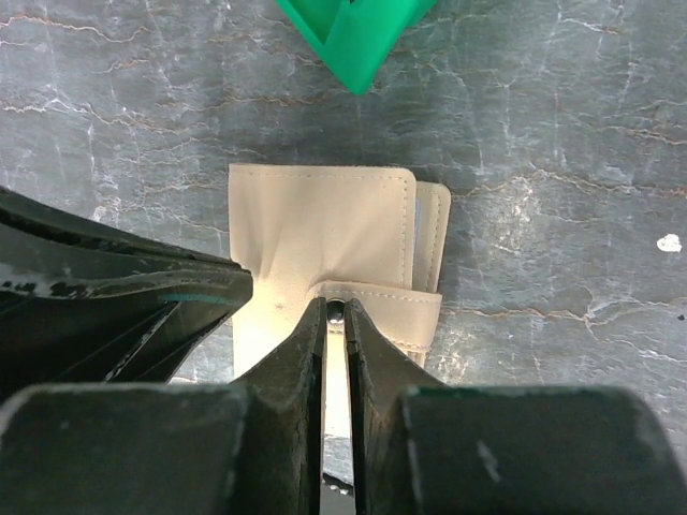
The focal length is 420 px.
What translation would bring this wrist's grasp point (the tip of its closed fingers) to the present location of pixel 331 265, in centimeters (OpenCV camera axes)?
(-0.2, -1.5, 0.4)

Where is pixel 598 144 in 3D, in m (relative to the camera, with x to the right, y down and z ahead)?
(0.083, -0.037, 0.135)

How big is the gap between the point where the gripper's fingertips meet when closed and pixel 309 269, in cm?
1.8

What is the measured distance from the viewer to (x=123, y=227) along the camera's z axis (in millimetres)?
189

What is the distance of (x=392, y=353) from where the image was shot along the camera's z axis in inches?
3.79

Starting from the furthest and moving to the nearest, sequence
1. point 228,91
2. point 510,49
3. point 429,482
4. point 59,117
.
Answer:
point 59,117
point 228,91
point 510,49
point 429,482

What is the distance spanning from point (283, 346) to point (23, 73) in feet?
0.58

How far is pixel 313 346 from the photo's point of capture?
101mm

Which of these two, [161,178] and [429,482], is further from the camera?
[161,178]

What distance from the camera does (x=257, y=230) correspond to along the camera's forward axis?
160 mm

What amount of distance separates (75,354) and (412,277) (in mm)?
105

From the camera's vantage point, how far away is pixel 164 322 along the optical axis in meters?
0.12

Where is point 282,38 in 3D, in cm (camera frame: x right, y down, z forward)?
(-2.1, -7.9, 15.0)

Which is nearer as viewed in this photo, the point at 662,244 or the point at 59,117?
the point at 662,244

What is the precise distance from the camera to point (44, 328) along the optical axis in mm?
86

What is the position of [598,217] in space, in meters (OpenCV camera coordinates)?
(0.087, -0.014, 0.141)

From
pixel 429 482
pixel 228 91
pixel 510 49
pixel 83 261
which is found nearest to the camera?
pixel 429 482

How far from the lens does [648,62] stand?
0.13 m

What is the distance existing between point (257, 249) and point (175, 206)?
1.81 inches

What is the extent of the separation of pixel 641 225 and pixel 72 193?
230 millimetres

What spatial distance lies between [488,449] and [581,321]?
0.469 ft

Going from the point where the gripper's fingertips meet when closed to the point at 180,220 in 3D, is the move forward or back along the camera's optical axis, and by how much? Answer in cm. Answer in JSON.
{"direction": "forward", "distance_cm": 3.1}

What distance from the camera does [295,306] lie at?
16.3 centimetres

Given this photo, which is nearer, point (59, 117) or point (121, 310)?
point (121, 310)

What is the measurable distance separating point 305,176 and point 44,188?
0.434ft

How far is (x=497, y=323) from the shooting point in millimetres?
160

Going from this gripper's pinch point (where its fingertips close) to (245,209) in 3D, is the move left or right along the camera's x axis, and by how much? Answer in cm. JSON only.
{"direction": "left", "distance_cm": 3.5}
